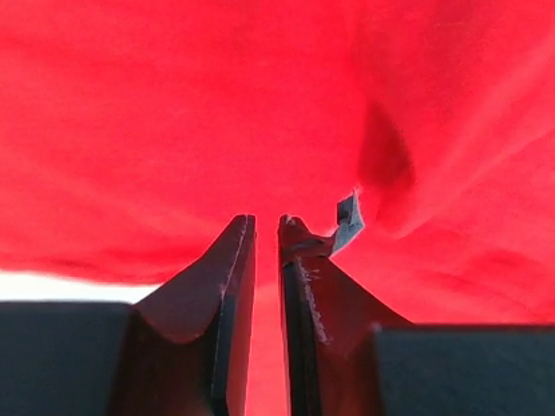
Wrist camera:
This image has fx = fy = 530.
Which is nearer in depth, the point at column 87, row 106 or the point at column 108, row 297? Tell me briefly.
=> The point at column 87, row 106 is closer.
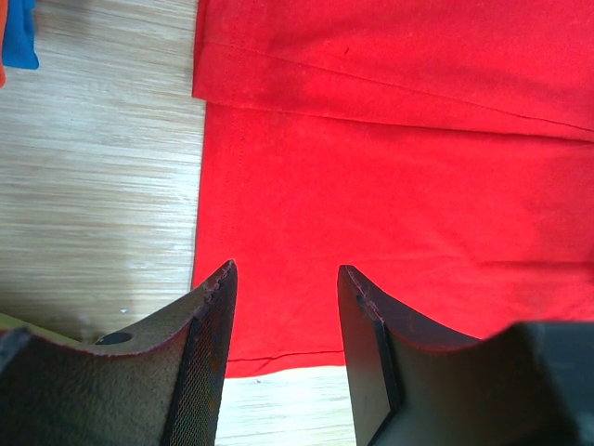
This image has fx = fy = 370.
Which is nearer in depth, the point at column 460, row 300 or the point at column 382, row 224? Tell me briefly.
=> The point at column 382, row 224 is closer.
